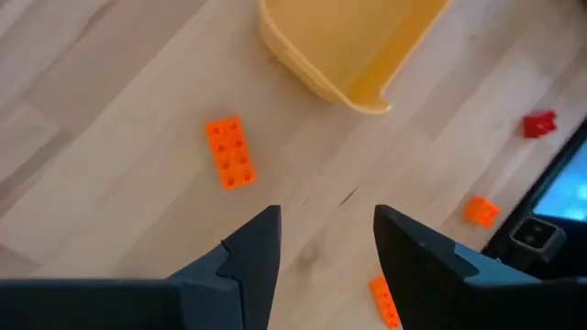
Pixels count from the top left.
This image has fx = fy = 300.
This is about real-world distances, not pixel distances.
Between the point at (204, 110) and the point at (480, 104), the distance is 35.1 cm.
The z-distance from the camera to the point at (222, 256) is 6.7 cm.
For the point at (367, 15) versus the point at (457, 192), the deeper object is the point at (457, 192).
